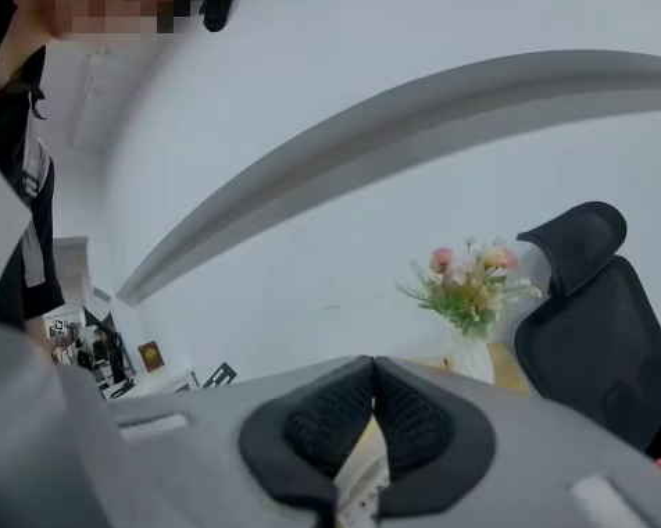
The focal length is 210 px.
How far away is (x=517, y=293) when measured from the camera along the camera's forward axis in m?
0.252

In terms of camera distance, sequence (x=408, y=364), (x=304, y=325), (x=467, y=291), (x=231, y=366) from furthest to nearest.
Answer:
(x=231, y=366) → (x=304, y=325) → (x=467, y=291) → (x=408, y=364)

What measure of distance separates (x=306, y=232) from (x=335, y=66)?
0.545 m

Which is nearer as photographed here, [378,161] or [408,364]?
[408,364]

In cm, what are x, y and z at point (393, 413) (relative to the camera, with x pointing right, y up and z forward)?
(2.7, -7.2, 8.5)

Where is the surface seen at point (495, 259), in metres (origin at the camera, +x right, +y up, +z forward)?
(0.260, 0.005, 0.270)

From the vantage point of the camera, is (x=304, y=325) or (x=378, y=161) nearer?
(x=378, y=161)

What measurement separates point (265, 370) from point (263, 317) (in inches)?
10.97

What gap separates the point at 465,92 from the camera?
0.420 m

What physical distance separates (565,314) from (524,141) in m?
0.507

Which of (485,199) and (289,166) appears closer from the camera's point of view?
(485,199)

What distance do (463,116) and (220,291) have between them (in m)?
1.255

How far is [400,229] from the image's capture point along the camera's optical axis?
604 mm

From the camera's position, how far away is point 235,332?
3.371 ft

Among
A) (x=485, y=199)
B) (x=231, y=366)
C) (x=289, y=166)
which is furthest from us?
(x=231, y=366)

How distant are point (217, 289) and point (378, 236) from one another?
0.866 metres

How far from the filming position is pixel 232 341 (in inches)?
41.36

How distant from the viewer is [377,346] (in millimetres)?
688

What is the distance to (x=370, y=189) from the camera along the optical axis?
0.631 m

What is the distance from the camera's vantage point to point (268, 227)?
836mm

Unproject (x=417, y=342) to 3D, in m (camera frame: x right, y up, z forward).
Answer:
(0.274, -0.261, 0.623)

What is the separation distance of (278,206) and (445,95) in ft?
2.253

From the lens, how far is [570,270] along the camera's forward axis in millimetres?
230
